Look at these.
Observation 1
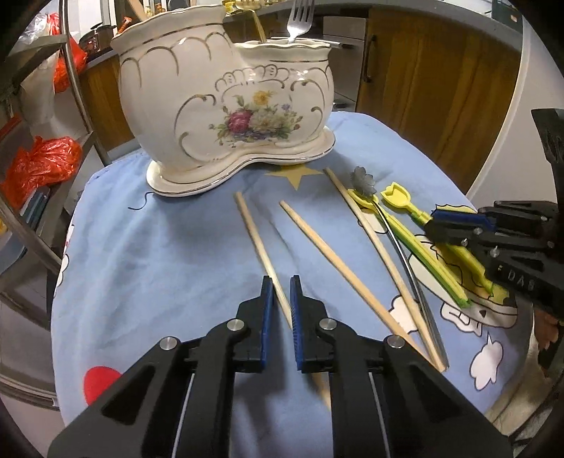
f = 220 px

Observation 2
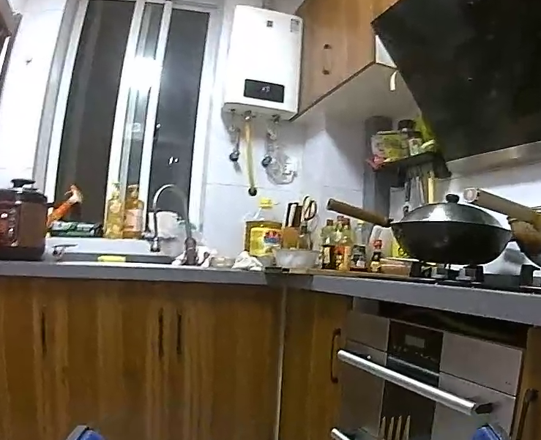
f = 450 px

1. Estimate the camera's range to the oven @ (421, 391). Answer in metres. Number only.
0.733
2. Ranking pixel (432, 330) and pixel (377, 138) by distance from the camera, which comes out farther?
pixel (377, 138)
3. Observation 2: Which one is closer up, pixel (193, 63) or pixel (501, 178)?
pixel (501, 178)
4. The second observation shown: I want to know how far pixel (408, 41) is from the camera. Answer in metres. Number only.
1.366
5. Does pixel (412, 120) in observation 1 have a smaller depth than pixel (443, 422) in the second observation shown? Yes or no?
Yes
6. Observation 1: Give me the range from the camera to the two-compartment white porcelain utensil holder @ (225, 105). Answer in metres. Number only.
0.121
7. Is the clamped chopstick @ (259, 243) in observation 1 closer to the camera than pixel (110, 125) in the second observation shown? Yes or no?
Yes
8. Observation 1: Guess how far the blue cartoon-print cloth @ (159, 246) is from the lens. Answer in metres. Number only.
0.143
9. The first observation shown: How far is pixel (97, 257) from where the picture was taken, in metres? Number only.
0.131
